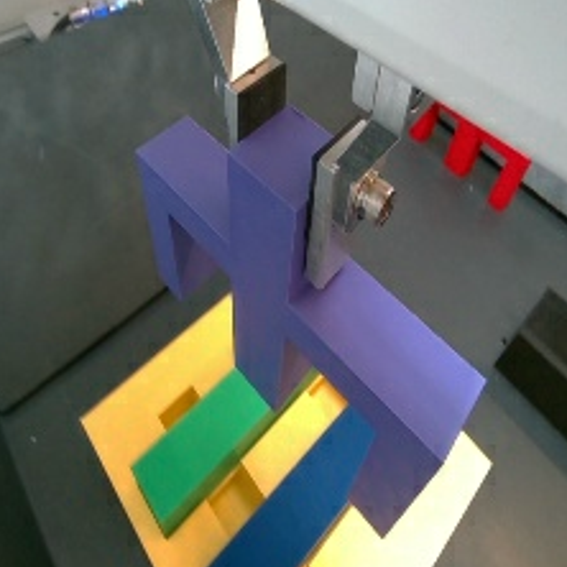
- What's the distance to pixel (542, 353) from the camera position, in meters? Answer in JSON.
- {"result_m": 0.384}
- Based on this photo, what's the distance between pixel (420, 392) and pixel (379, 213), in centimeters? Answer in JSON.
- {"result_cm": 5.0}
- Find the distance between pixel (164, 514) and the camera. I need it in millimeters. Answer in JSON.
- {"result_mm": 248}
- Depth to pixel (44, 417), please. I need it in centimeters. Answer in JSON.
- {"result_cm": 35.1}
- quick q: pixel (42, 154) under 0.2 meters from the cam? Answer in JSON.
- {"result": false}
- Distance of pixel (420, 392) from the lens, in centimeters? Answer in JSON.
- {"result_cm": 13.3}
